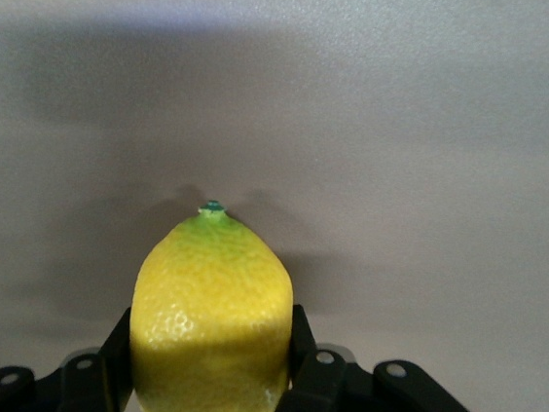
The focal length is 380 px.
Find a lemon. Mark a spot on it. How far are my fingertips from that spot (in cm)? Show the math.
Where the fingertips would meet: pixel (215, 320), depth ≈ 16.4 cm
Lemon: pixel (210, 325), depth ≈ 11.2 cm
Ahead = object depth - fingertip depth = 11.2 - 16.4 = -5.2 cm
Right of the fingertips ≈ 0.2 cm
Down from the fingertips ≈ -1.7 cm
Total distance = sqrt(ahead^2 + right^2 + down^2) = sqrt((-5.2)^2 + 0.2^2 + (-1.7)^2) = 5.5 cm
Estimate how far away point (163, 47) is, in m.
0.13
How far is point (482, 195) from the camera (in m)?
0.15
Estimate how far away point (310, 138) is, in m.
0.14
